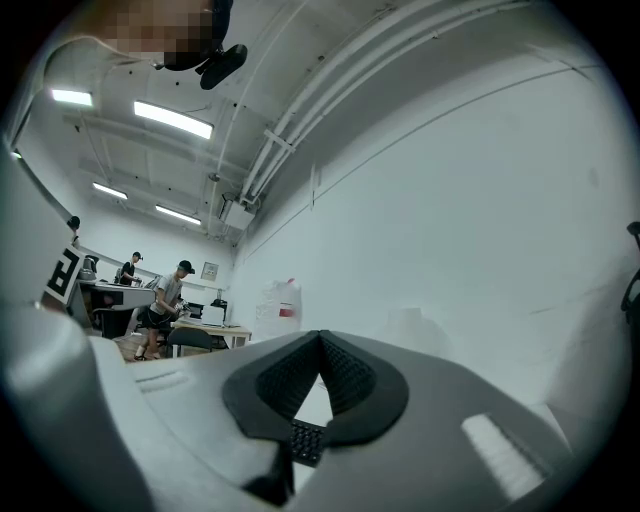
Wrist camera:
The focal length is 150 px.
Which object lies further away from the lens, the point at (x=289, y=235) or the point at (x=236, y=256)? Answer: The point at (x=236, y=256)
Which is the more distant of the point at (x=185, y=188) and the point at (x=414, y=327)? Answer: The point at (x=185, y=188)
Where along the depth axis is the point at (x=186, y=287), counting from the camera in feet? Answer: 12.1 ft
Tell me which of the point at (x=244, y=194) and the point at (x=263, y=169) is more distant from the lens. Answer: The point at (x=244, y=194)
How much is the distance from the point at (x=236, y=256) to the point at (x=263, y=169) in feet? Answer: 11.8 ft
